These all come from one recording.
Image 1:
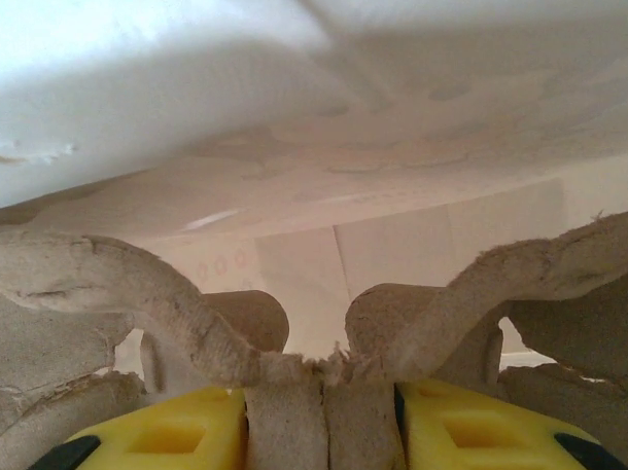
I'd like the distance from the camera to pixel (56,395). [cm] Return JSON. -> {"result_cm": 9.8}
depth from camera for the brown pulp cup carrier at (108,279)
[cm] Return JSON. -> {"result_cm": 6.8}
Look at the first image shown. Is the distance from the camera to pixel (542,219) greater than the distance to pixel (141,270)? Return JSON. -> {"result": true}
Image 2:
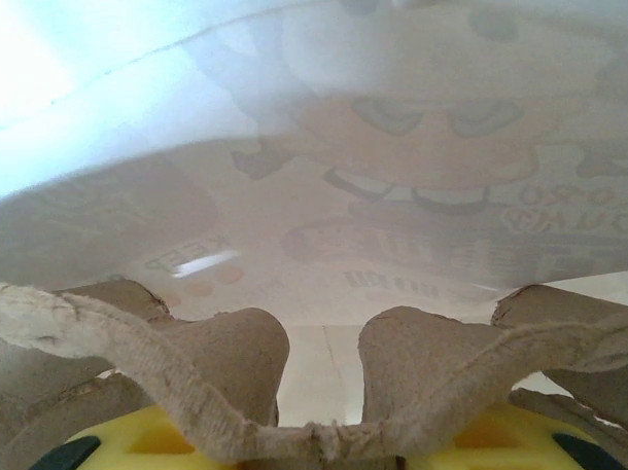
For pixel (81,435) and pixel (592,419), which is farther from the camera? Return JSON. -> {"result": "pixel (592,419)"}
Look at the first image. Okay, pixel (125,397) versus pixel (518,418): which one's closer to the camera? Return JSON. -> {"result": "pixel (518,418)"}
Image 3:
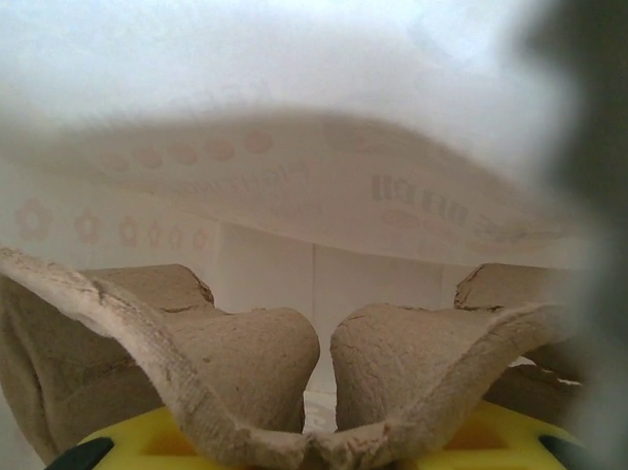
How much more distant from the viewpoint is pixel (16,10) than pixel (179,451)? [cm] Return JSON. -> {"result_cm": 2.0}
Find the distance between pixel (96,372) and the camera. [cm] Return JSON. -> {"result_cm": 7.0}
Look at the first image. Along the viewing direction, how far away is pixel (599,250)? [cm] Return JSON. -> {"result_cm": 7.1}
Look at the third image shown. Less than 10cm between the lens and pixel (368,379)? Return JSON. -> {"result": true}
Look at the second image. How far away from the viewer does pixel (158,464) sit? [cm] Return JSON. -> {"result_cm": 5.7}
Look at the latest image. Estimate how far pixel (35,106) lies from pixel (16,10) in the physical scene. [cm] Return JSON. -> {"result_cm": 2.4}
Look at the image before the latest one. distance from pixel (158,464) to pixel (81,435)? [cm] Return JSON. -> {"result_cm": 1.6}
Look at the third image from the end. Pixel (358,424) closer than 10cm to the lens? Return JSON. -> {"result": true}
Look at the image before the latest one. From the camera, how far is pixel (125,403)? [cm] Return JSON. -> {"result_cm": 11.2}
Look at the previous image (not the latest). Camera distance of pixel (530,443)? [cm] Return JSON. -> {"result_cm": 5.9}
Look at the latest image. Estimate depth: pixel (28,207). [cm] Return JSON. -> {"result_cm": 10.9}
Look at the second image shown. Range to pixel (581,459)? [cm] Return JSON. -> {"result_cm": 5.5}
